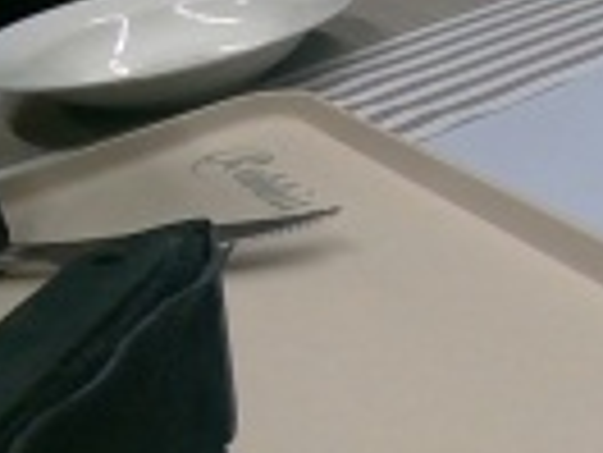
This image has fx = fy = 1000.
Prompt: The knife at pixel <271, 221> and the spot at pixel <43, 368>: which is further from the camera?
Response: knife at pixel <271, 221>

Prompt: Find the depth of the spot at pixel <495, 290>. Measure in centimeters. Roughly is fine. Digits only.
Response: 32

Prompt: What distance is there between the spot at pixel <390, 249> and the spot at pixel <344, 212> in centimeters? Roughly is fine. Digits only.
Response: 4

